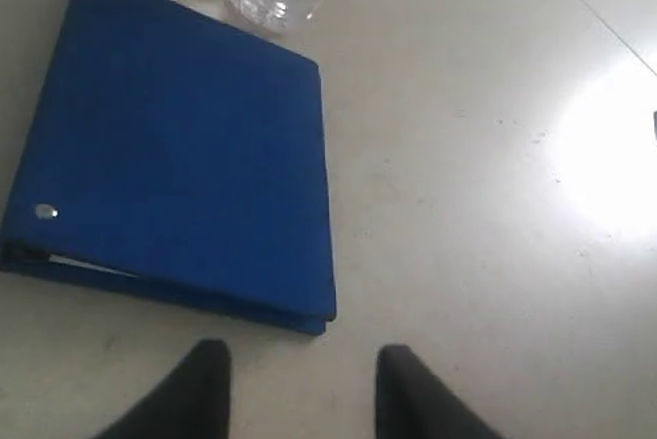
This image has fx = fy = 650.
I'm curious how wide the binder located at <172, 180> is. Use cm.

14.3

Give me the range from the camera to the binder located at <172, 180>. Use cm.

29.5

